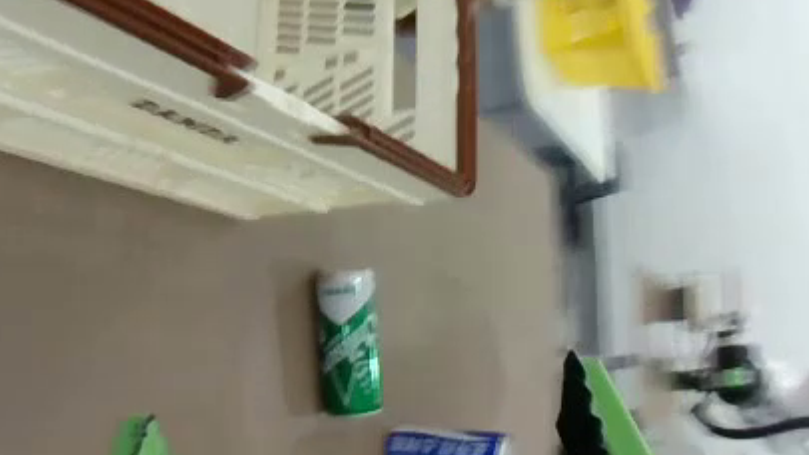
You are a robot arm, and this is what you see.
(1) How wide is the green can seen at <350, 340>, so I know how far to open the claw?
Solution: roughly 56 millimeters
(2) camera to the blue can seen at <450, 450> distance pls
Solution: I'd estimate 696 millimeters.
(3) Which lies at a shorter distance from the camera: the green can seen at <350, 340> or the basket?
Solution: The basket is closer to the camera.
(4) Work out how long the green can seen at <350, 340> is.
Solution: Approximately 130 millimeters.
